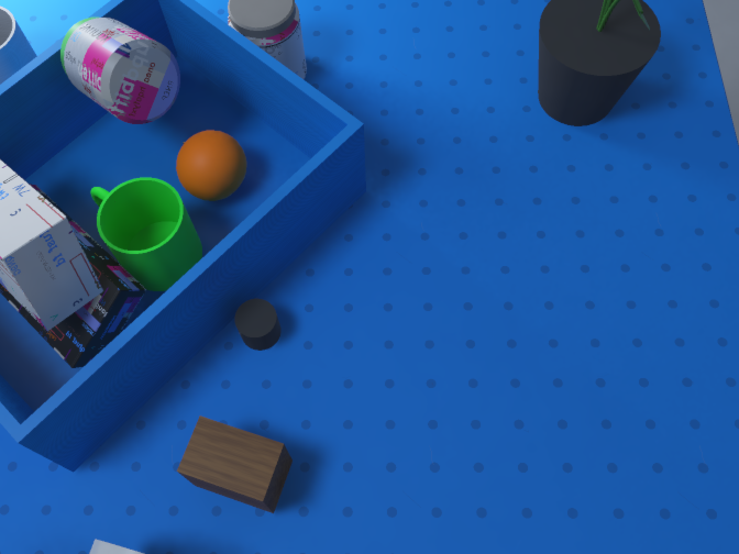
Which of the mug at (145, 226) and the block at (235, 464) is at the greater distance from the camera? Answer in a sentence.
As for the mug at (145, 226) and the block at (235, 464), the farther away is the mug.
Now find how far the block at (235, 464) is from the surface at (194, 250). Answer in a sentence.
From the surface at (194, 250) to the block at (235, 464) it is 0.23 m.
Could you tell me how far apart the cylinder at (257, 324) and the mug at (145, 226) really are? Answer in a sentence.
A straight line from the cylinder at (257, 324) to the mug at (145, 226) would be 0.18 m long.
